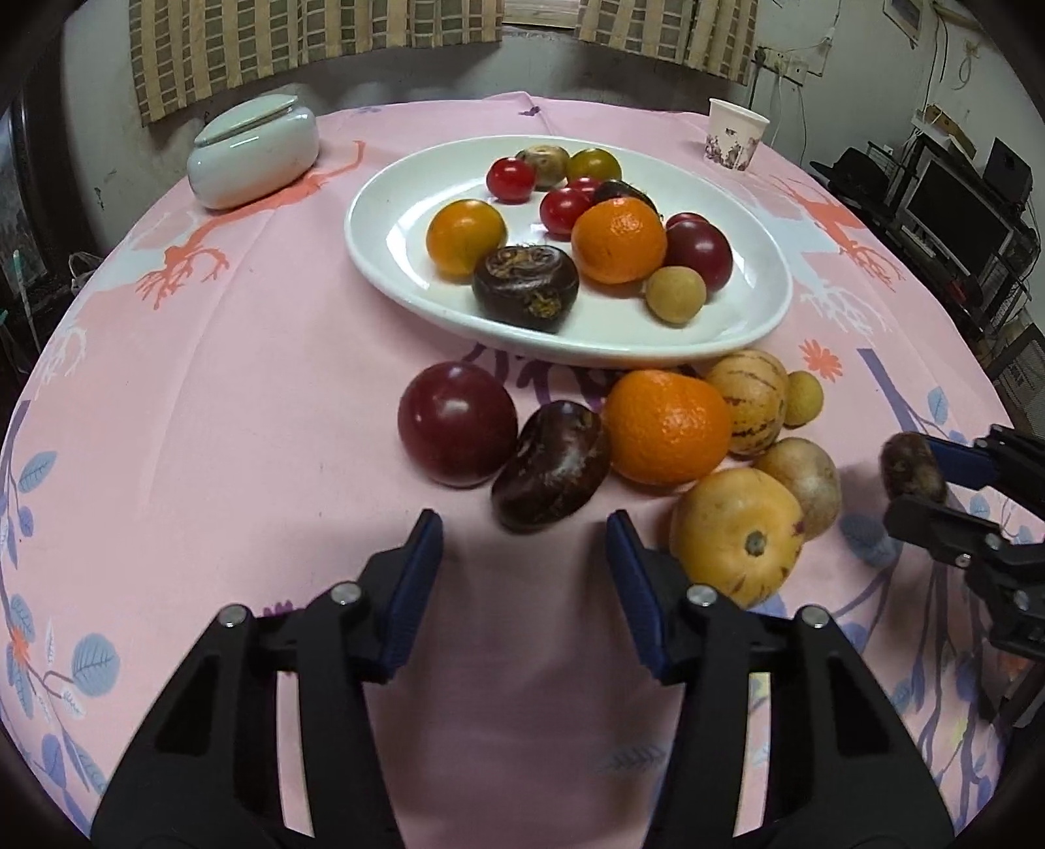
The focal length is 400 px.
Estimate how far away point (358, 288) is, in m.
0.189
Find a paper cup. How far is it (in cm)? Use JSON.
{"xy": [735, 130], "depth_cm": 30.5}
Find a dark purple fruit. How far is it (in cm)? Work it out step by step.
Position in the image: (520, 284)
Edges: (474, 273), (577, 295)
Span in pixels = sqrt((577 - 474)**2 + (295 - 273)**2) = 105 px
Real span ~ 4.3 cm
Distance = focal length * real span / span in pixels = 400 * 4.3 / 105 = 16.4 cm
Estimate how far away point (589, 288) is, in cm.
19.2
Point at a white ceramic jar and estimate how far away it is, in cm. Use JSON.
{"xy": [259, 145], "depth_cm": 22.6}
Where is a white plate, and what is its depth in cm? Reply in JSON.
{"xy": [386, 222], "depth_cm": 20.5}
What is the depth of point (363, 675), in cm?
6.3
